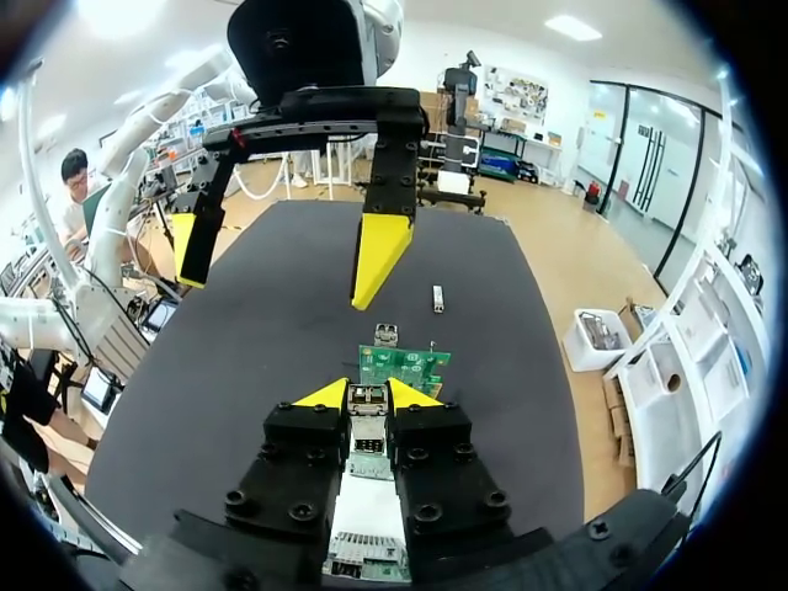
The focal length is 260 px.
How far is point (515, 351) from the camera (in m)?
0.342
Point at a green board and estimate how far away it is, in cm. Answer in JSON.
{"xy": [414, 368], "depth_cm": 19.1}
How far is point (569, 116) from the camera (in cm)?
273.4
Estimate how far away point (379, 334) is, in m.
0.176
